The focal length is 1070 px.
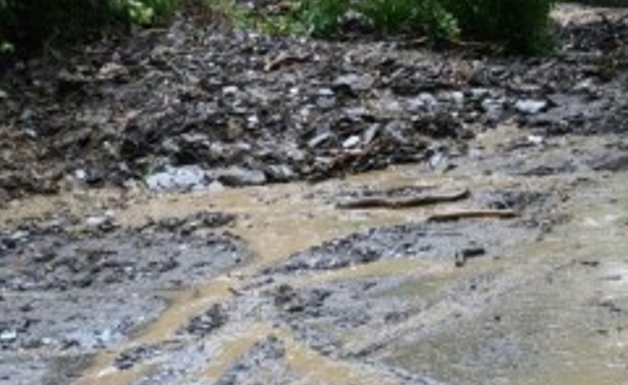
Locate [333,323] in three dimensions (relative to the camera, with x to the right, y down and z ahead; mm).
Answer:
(84, 574, 4675)

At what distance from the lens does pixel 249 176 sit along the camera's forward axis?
7638mm

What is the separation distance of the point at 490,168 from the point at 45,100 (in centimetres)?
383

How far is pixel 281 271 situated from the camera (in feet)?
18.2

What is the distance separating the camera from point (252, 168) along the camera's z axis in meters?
7.78

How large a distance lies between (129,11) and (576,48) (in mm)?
5746

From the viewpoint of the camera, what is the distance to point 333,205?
6.85m

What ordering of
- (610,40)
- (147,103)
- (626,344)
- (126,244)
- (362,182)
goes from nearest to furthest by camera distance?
(626,344), (126,244), (362,182), (147,103), (610,40)

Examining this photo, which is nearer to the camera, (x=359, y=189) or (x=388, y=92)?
(x=359, y=189)

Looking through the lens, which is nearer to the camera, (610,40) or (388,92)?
(388,92)

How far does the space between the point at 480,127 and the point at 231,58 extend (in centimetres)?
253

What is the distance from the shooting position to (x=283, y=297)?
5.09m

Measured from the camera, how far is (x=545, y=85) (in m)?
10.3

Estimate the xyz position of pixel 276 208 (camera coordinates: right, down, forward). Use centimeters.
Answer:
(-25, 10, 692)

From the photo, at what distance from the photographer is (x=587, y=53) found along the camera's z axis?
12.8 m

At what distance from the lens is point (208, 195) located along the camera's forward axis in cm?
741

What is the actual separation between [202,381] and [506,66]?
7.68 meters

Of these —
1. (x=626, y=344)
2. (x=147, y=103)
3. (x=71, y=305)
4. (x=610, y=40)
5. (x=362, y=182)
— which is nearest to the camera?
(x=626, y=344)

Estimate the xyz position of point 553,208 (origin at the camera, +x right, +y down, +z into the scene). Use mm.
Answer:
(1375, 98, 6337)

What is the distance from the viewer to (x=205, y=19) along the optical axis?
11879 millimetres

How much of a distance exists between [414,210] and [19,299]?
245 centimetres

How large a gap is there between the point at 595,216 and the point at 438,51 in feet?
18.8

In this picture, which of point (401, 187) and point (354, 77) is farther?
point (354, 77)
